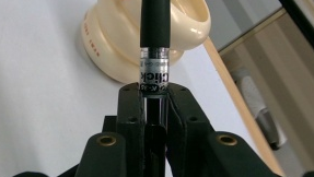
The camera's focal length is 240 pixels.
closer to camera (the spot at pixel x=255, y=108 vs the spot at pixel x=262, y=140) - the spot at pixel x=262, y=140
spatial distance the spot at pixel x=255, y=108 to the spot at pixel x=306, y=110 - 57.1 centimeters
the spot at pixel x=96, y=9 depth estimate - 21.7 centimeters
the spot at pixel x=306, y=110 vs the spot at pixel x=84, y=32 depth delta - 110.2 centimeters
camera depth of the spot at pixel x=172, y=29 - 18.9 centimeters
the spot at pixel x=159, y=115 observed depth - 8.4 centimeters
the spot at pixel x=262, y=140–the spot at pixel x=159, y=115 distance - 41.5 centimeters
